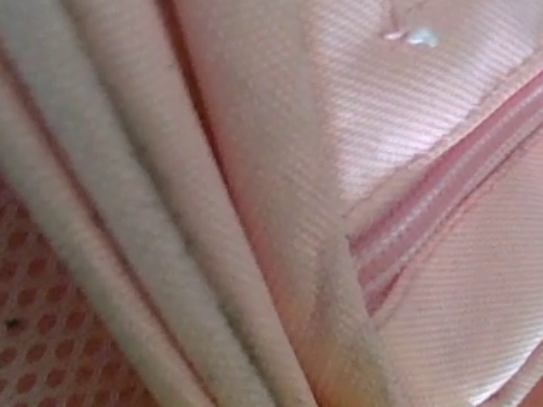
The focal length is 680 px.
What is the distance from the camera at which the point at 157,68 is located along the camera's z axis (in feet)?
0.22

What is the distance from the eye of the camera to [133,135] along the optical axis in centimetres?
6.7

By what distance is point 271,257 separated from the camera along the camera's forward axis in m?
0.08

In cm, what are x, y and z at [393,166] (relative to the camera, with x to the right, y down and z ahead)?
(2.0, -0.6, 10.8)

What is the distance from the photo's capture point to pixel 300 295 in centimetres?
8.4

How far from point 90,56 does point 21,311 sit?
36 mm

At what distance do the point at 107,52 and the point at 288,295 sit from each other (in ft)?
0.12

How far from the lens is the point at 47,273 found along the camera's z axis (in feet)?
0.27

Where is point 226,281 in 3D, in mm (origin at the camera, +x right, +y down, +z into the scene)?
(-5, 8, 73)

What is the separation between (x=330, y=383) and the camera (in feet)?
0.29

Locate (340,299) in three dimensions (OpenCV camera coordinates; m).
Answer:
(0.009, 0.012, 0.087)

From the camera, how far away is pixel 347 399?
0.09m

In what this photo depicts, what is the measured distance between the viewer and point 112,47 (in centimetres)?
6.3

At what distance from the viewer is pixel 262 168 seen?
0.08 m
